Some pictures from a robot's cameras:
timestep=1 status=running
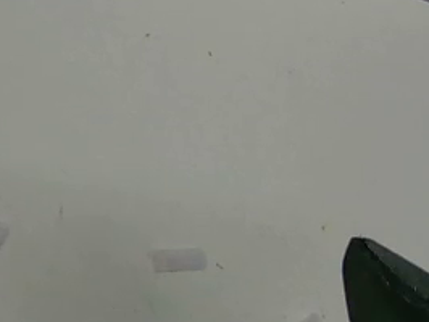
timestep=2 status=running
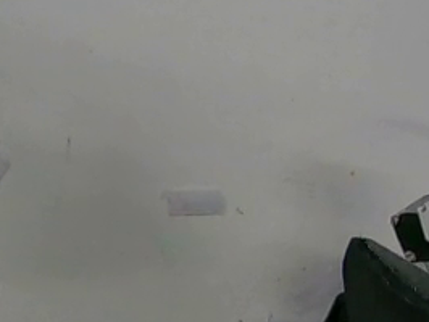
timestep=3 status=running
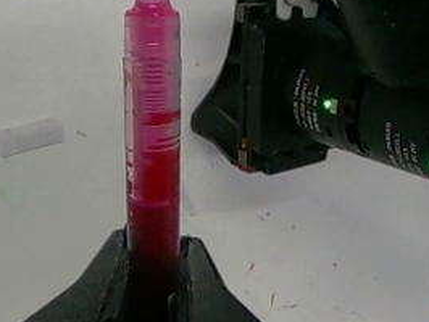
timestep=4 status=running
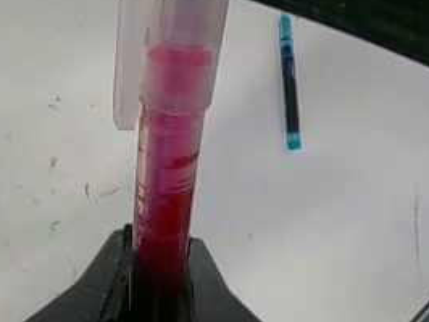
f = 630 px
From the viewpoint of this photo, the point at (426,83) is 606 mm away.
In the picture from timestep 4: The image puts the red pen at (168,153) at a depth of 99 mm.
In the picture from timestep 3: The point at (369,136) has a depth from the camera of 290 mm.
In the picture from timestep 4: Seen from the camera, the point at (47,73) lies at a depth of 396 mm.
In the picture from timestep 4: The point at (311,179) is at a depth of 497 mm.
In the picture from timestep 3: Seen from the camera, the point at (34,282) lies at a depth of 365 mm.
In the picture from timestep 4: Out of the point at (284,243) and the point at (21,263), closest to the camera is the point at (21,263).
